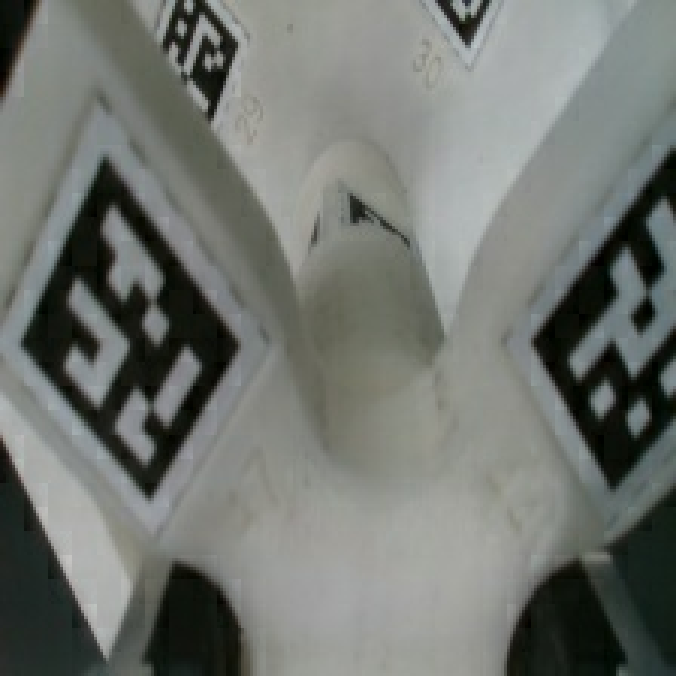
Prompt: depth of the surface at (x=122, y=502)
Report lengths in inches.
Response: Along the camera's viewing axis, the surface at (x=122, y=502) is 2.4 inches out.

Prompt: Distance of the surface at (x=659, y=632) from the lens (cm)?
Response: From the lens, the surface at (x=659, y=632) is about 23.2 centimetres away.

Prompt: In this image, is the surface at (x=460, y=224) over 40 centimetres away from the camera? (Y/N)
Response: N.

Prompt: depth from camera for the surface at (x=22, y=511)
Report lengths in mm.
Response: In this image, the depth of the surface at (x=22, y=511) is roughly 200 millimetres.

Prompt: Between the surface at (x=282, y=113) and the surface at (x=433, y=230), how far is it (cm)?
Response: The actual distance between the surface at (x=433, y=230) and the surface at (x=282, y=113) is close to 6.0 centimetres.

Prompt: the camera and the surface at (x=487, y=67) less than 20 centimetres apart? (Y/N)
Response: Y.

